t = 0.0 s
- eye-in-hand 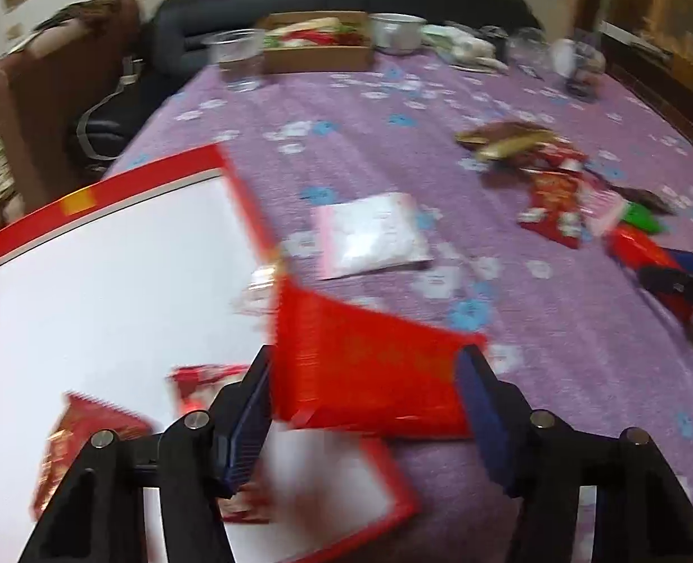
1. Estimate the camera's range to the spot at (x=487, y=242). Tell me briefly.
Depth: 21.7 cm.
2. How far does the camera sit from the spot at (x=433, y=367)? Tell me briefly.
Maybe 13.1 cm.
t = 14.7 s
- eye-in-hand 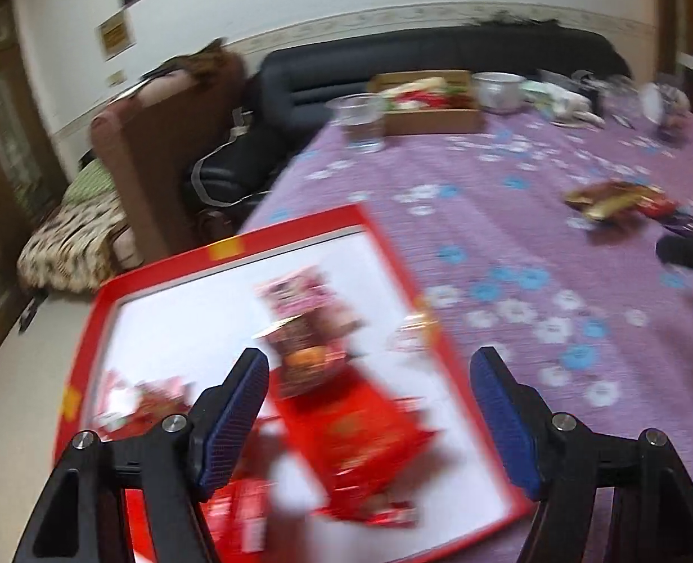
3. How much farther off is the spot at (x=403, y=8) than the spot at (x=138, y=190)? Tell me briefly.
Close to 22.0 cm.
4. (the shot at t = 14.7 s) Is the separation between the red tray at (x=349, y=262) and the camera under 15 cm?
nope
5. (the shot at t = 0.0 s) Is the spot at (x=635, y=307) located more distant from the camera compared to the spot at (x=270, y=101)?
nope
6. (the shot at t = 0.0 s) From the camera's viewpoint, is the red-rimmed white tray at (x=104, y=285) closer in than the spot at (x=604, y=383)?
nope
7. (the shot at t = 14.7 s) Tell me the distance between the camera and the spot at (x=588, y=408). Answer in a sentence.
The spot at (x=588, y=408) sits about 15.3 cm away.
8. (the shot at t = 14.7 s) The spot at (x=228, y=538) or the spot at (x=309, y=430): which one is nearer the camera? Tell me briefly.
Going with the spot at (x=228, y=538).
